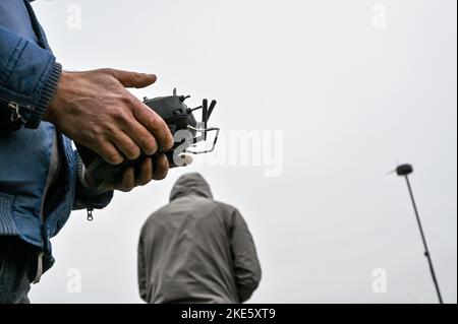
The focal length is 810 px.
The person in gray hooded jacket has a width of 0.5 m.
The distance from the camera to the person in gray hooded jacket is 3.4 m.
